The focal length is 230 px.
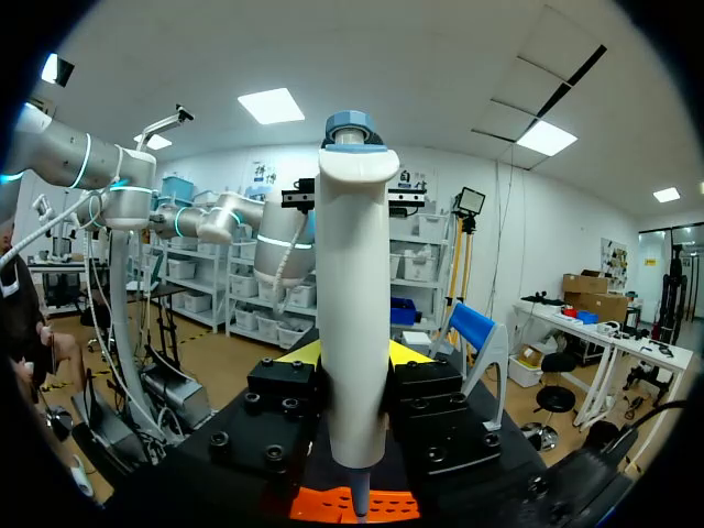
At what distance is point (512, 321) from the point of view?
8.272 feet

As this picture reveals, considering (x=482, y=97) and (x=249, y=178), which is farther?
(x=249, y=178)

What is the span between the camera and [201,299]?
2.65m

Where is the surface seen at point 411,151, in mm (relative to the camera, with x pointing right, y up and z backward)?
(707, 1361, -2709)

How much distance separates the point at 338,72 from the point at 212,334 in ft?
10.08

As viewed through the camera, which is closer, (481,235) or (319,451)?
(319,451)

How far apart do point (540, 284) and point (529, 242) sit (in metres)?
0.62

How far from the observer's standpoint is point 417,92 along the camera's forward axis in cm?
165.0

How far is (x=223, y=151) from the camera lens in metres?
3.04

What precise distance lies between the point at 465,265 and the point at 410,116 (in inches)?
65.52

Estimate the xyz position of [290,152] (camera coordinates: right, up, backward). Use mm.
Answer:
(-914, 1454, -2900)

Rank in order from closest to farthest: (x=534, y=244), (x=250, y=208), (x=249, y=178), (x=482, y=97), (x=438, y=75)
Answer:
(x=250, y=208)
(x=438, y=75)
(x=482, y=97)
(x=534, y=244)
(x=249, y=178)

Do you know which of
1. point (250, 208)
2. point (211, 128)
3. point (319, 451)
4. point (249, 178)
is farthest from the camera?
point (249, 178)

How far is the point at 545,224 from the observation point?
2.48m

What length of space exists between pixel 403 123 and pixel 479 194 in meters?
1.15

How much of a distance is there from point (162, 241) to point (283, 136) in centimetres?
245.8

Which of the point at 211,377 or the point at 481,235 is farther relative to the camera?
the point at 481,235

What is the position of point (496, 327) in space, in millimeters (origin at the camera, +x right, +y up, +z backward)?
(268, -134, -373)

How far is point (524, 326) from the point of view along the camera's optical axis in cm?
239.4

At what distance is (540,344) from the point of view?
2.17 m

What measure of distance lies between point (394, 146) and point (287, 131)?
1395mm

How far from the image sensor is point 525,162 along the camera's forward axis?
92.97 inches

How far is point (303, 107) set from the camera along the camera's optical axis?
80.70 inches
